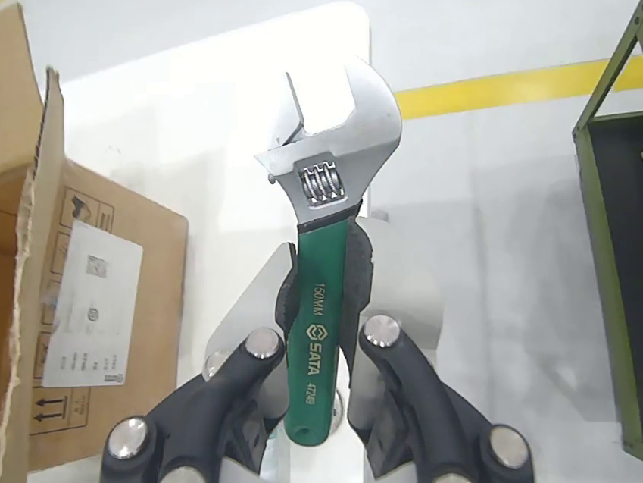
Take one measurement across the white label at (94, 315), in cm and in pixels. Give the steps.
True size ≈ 12.8 cm
Opposite edges: (81, 386), (111, 234)
Size in the image = √((111 - 81)² + (386 - 234)²) = 155 px
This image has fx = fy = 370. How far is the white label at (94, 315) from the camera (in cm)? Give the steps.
Depth = focal length · true size / size in the image = 370 · 12.8 / 155 = 30.6 cm
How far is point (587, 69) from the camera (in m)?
0.92
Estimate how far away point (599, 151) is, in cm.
75.3
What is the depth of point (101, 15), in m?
1.68
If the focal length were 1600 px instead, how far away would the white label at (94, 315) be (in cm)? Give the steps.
Depth = focal length · true size / size in the image = 1600 · 12.8 / 155 = 132.1 cm
